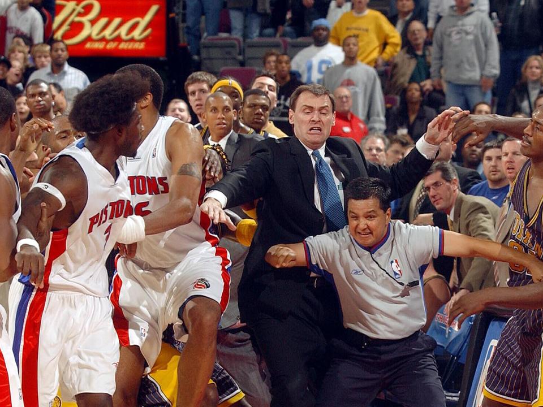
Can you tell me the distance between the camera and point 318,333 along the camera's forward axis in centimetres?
1072

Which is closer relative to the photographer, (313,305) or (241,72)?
(313,305)

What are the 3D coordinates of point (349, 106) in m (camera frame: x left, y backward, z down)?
(-0.87, -19.80, -1.08)

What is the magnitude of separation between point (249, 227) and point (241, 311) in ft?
1.73

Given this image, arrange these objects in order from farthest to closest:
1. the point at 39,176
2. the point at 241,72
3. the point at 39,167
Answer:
the point at 241,72, the point at 39,167, the point at 39,176

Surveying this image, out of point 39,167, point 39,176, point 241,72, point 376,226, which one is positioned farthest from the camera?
point 241,72

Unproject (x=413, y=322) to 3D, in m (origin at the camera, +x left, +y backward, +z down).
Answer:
(-0.84, -10.45, 0.70)

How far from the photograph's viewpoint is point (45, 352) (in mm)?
8549

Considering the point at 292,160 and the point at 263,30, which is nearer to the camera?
the point at 292,160

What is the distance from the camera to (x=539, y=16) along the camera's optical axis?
2422 centimetres

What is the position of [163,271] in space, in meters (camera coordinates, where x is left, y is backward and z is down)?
(0.64, -10.42, 0.40)

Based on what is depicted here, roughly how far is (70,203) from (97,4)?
1899 cm

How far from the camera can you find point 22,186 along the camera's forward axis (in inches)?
455

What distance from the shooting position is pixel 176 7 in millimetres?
27539

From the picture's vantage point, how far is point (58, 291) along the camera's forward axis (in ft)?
28.4

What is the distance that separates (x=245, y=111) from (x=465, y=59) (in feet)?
24.7

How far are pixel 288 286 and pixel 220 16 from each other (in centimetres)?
1657

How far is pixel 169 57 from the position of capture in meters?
27.4

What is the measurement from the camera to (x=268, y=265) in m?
10.7

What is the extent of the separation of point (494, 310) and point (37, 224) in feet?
13.6

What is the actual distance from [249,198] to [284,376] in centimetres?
111

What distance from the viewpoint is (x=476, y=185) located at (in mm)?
16026

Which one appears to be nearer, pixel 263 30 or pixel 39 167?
pixel 39 167
